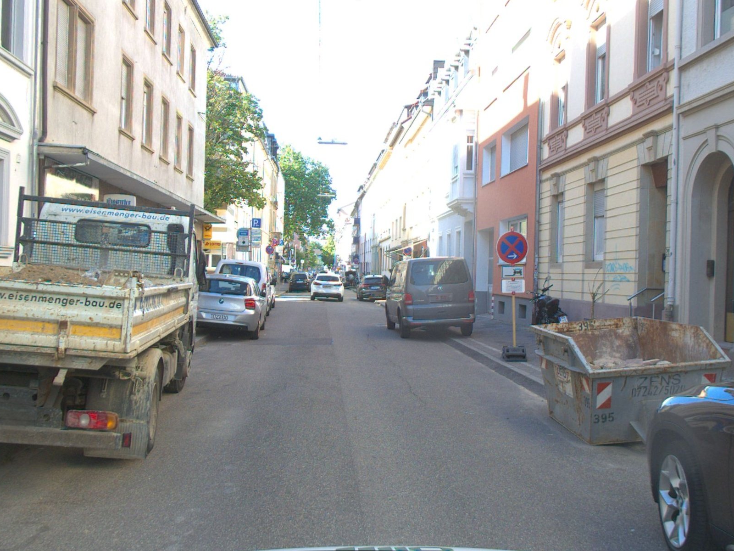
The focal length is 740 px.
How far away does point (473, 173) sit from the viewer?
29.3m

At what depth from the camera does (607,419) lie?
7.13 meters

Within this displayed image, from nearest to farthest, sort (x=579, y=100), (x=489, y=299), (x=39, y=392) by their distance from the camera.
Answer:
(x=39, y=392), (x=579, y=100), (x=489, y=299)

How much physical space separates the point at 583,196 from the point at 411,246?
31.5 m

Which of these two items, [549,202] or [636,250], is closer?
[636,250]

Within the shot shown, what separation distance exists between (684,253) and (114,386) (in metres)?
10.0

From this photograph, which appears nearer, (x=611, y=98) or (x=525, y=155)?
(x=611, y=98)

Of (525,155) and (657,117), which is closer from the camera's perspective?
(657,117)

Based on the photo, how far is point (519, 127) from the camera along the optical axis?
934 inches

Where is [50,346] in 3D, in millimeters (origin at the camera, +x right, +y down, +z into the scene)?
(-2014, 432, 4678)

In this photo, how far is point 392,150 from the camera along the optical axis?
208 ft

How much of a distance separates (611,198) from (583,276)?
2245mm

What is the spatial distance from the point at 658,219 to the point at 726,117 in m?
3.26

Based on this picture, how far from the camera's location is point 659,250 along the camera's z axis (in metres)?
14.3

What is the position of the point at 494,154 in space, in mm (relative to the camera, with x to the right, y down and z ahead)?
(4694, -4231, 27385)

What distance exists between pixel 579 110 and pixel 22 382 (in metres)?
15.2

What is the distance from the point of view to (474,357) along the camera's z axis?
14.9 meters

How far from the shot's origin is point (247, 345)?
1623cm

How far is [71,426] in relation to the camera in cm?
508

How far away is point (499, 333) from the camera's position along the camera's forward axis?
19402 millimetres

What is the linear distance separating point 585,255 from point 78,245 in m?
12.0

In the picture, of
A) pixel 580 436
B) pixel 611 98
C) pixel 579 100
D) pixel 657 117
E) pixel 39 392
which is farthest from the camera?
pixel 579 100

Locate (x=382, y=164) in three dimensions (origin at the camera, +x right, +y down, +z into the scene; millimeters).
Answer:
(1539, -10462, 72924)
